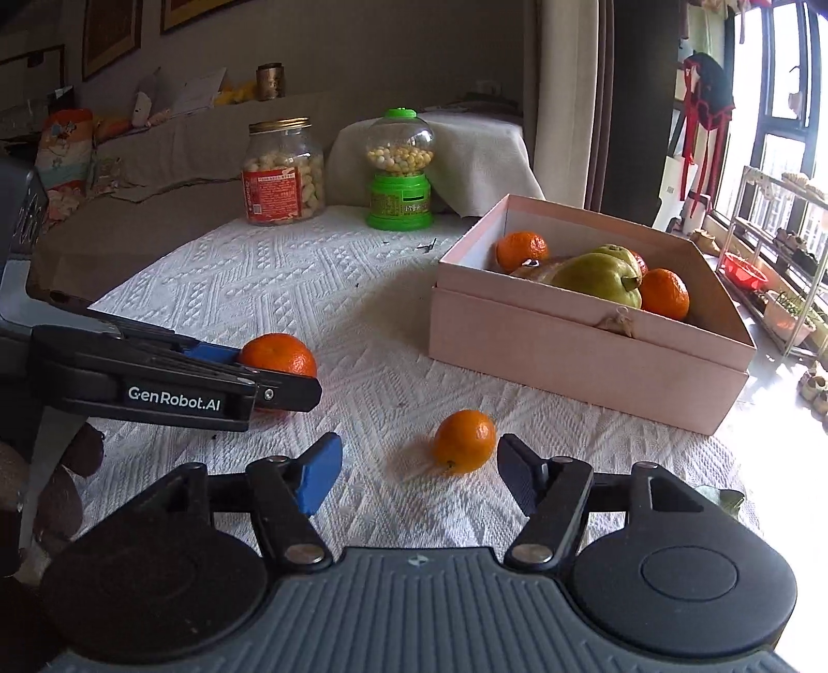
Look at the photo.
Q: How wide is the small orange @ (464,441) where the fingers would close on it?
A: 0.032 m
Q: From the camera's point of view, is the small orange @ (464,441) or the pink box @ (580,342) farther away?
A: The pink box
Q: Along the viewing direction, how far away is the green candy dispenser @ (400,171)?
A: 0.428 m
